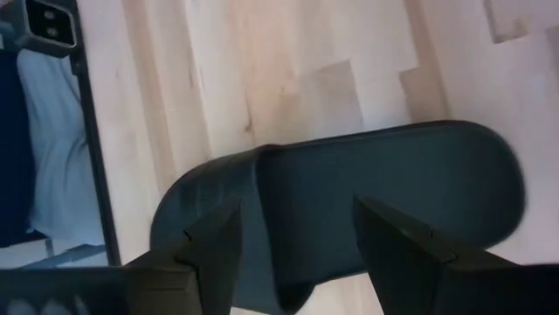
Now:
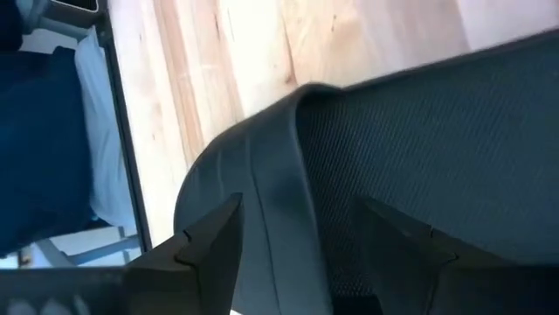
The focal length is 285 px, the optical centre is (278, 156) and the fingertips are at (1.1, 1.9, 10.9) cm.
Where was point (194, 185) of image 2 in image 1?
[171, 203]
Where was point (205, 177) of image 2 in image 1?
[185, 197]
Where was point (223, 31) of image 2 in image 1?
[196, 81]
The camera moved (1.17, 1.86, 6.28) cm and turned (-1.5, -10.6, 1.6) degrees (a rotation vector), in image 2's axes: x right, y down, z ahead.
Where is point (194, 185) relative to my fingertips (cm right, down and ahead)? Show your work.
Same point in image 1: (171, 203)
Lens distortion: small
Corrected for the turn = (171, 203) rotated by (1.5, 10.6, -1.6) degrees = (229, 195)
Disparity in x = 229 − 194 = 35 px
Pixels from centre = 229 − 278 = -49 px
Depth = (focal length × move right − pixels from centre × move ahead) ÷ disparity = (285 × 1.17 − (-49) × 6.28) ÷ 35 = (333.45 − (-307.72)) ÷ 35 = 641.17 ÷ 35 = 18.3 cm
Right of the camera = (x − centre x) × depth ÷ focal length = (194 − 278) × 18.3 ÷ 285 = -5.4 cm
Down from the camera = (y − centre y) × depth ÷ focal length = (185 − 156) × 18.3 ÷ 285 = 1.9 cm
From the fingertips = (right, down, depth) − fingertips = (-5.4, 1.9, 18.3) − (1.1, 1.9, 10.9) = (-6.5, 0.0, 7.4) cm
If I closed now, would that point be between the fingertips? no
